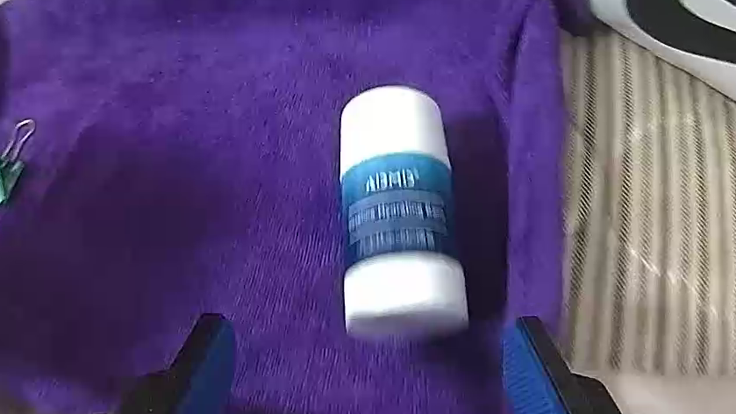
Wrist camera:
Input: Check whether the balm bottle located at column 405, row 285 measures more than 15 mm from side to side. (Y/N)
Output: Y
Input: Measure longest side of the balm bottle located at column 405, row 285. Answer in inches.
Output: 3.2 in
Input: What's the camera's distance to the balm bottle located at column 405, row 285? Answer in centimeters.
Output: 14.4 cm
